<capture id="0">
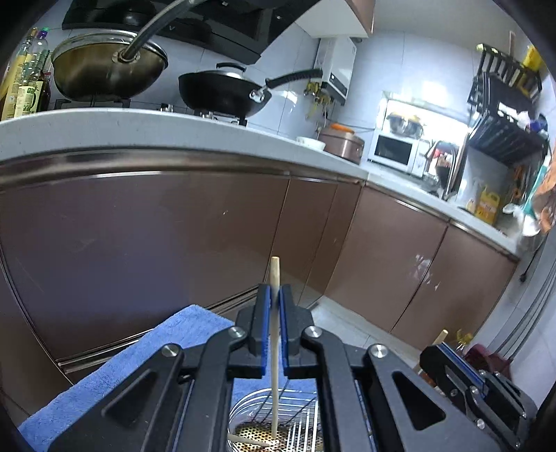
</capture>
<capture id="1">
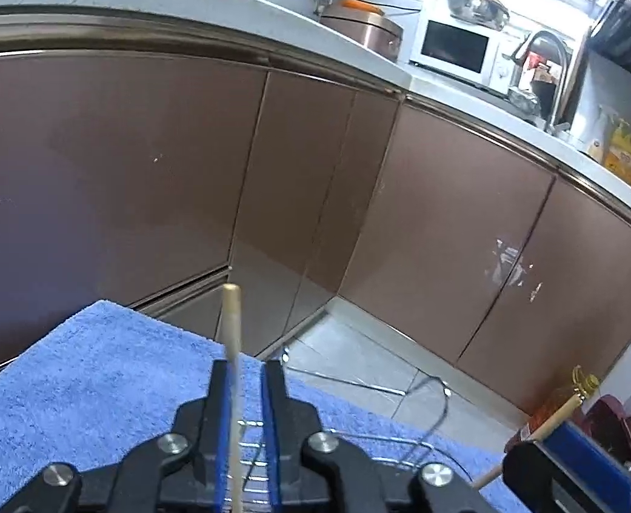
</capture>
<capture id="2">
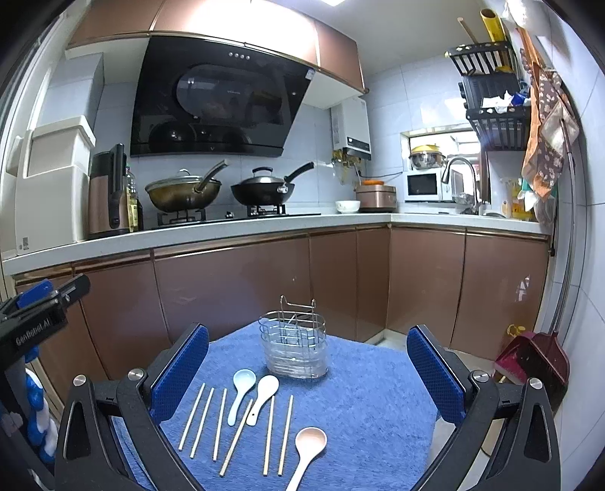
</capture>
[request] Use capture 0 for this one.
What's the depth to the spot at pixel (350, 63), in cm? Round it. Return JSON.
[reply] {"estimate_cm": 112}
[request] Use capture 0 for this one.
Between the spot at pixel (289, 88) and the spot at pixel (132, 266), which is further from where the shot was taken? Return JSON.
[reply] {"estimate": "spot at pixel (289, 88)"}
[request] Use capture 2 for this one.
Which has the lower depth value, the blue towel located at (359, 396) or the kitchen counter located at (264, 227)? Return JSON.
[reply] {"estimate": "blue towel"}
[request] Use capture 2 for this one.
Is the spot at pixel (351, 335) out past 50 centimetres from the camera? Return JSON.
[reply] {"estimate": true}
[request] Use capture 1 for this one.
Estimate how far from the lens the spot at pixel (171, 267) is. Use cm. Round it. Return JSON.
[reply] {"estimate_cm": 45}
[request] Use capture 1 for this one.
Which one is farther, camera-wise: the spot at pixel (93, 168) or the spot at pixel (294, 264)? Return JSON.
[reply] {"estimate": "spot at pixel (294, 264)"}
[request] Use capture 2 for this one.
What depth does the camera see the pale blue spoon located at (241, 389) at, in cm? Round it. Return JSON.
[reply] {"estimate_cm": 42}
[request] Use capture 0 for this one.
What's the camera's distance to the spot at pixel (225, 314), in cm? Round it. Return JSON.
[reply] {"estimate_cm": 49}
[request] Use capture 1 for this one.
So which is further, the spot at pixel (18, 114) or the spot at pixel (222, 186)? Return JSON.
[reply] {"estimate": "spot at pixel (222, 186)"}
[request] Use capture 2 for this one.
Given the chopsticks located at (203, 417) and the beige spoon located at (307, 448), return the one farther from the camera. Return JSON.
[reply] {"estimate": "chopsticks"}
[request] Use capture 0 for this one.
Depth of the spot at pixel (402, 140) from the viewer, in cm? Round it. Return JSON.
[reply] {"estimate_cm": 116}
